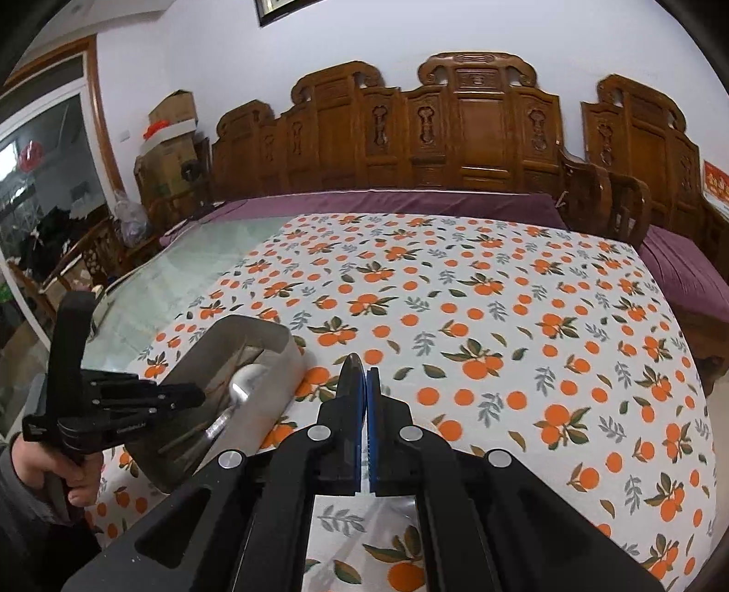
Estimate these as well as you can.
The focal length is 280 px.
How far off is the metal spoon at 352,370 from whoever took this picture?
12 centimetres
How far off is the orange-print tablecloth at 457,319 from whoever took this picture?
33 centimetres
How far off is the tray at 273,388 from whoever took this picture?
24 centimetres
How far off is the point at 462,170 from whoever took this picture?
106 centimetres
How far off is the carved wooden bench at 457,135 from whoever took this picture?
101 centimetres
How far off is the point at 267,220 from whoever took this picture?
78 centimetres
